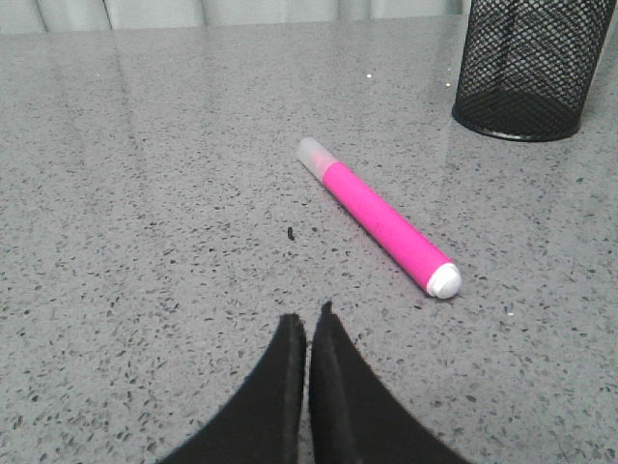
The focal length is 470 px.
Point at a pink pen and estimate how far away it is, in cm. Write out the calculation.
Position in the image: (417, 255)
Endpoints: (366, 229), (390, 205)
Size in pixels = sqrt((390 - 366)^2 + (229 - 205)^2) = 34 px
Physical size ≈ 1.5 cm
Depth = focal length * physical size / size in pixels = 470 * 1.5 / 34 = 20.7 cm
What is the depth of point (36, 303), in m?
0.192
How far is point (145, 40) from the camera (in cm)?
51.1
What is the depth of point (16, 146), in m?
0.309
